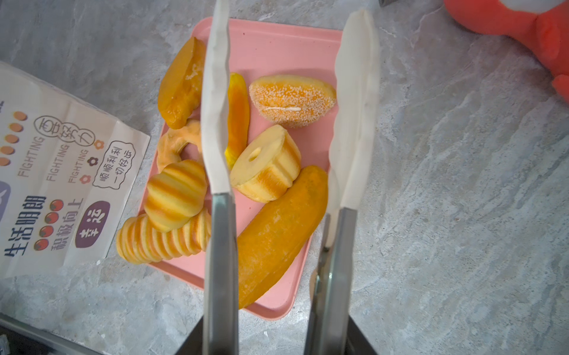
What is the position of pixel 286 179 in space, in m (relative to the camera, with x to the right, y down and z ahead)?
(0.014, -0.013, 0.221)

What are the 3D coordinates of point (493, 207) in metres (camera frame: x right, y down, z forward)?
(0.259, 0.017, 0.235)

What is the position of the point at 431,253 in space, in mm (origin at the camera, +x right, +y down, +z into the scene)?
(193, 70, 243)

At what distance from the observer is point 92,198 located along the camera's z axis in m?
0.300

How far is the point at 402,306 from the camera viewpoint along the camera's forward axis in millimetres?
245

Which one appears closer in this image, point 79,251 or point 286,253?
point 286,253

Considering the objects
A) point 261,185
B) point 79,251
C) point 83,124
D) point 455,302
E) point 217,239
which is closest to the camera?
point 217,239

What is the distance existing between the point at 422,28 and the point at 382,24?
5.0 cm

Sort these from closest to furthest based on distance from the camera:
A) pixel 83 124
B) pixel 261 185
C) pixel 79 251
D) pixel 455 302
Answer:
pixel 261 185 < pixel 455 302 < pixel 83 124 < pixel 79 251

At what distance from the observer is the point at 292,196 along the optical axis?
0.231 meters

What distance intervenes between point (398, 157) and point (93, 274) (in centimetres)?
51.2

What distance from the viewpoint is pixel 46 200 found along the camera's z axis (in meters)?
0.251

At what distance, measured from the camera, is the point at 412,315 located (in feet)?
0.793

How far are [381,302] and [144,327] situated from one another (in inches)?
13.86

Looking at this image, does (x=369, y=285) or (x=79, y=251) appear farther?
(x=79, y=251)

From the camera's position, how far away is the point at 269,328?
0.901ft

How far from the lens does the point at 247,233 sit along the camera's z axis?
241 millimetres

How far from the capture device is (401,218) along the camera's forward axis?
0.253 m

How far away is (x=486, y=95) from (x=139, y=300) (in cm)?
55.5

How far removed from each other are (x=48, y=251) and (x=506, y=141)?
590 millimetres

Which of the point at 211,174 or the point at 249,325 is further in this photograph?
the point at 249,325

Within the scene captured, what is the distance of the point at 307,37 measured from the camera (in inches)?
11.60

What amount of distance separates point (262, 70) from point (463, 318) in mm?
400
